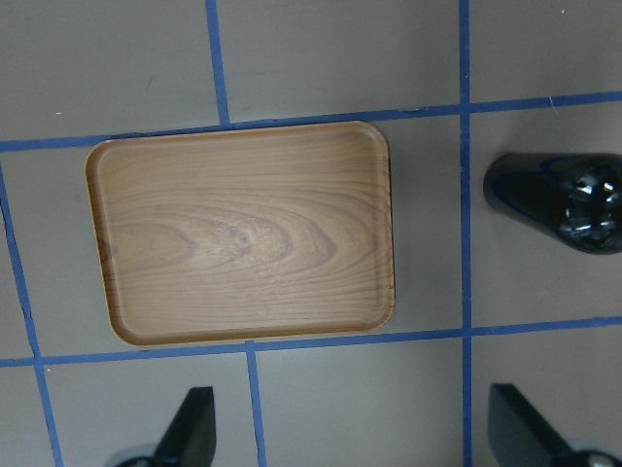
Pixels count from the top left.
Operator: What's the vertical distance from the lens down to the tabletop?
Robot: 46.6 cm
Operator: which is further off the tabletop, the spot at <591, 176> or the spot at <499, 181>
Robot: The spot at <591, 176>
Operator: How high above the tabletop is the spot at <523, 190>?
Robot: 8.4 cm
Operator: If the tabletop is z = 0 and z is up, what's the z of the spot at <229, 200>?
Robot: 0.0 cm
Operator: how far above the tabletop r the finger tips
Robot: 32.0 cm
